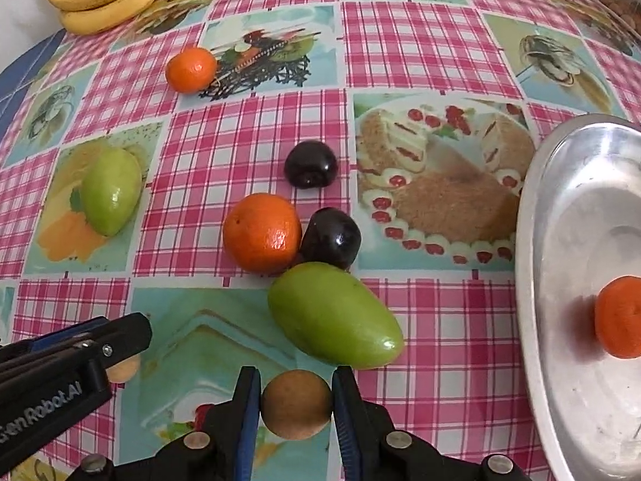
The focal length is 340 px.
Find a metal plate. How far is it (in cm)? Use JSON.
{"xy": [578, 205], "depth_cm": 13.8}
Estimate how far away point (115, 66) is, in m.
0.250
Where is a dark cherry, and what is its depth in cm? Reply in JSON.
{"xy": [310, 165], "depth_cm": 15.6}
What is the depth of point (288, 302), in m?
0.129
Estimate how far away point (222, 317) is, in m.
0.164
